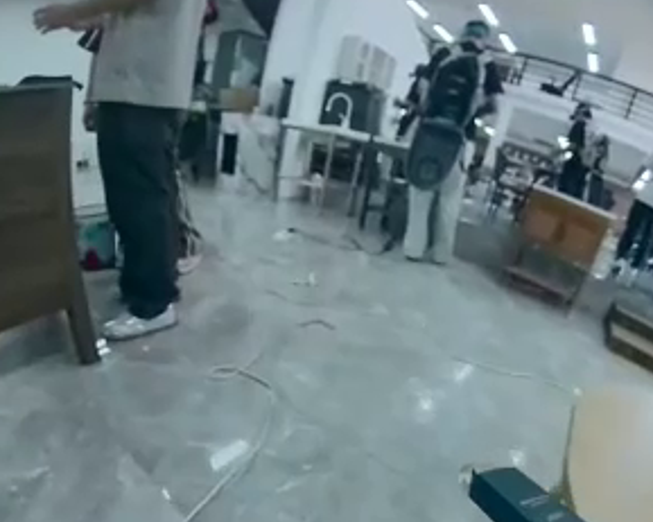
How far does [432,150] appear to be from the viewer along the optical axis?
1993mm

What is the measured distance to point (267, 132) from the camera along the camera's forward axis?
3683 mm

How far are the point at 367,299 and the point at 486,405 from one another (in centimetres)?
79.4

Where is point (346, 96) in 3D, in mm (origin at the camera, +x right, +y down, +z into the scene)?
(133, -1579, 3388)

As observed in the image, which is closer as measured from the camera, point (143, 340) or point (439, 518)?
point (439, 518)

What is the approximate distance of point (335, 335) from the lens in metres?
1.273

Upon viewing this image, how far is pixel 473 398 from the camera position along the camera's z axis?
0.988m

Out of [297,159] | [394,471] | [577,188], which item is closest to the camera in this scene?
[394,471]

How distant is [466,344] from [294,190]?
2.888 metres

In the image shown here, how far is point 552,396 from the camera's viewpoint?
1.036 m

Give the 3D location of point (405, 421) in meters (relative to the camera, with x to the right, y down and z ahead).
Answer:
(0.207, 0.441, 0.862)

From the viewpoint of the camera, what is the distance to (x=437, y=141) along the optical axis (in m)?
1.972

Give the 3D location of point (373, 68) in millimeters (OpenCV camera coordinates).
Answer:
(526, -2729, 4884)

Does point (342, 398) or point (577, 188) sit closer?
point (342, 398)

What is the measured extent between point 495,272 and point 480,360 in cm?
150.8

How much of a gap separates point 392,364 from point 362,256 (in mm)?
1170

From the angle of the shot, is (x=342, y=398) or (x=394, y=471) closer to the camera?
(x=394, y=471)

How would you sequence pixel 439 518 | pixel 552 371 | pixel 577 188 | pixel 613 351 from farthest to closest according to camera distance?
1. pixel 577 188
2. pixel 613 351
3. pixel 552 371
4. pixel 439 518

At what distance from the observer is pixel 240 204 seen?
310.1cm

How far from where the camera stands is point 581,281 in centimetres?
206.4

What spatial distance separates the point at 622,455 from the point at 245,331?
1168 mm

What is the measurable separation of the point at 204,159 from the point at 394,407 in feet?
13.434

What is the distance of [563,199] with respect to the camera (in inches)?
76.67
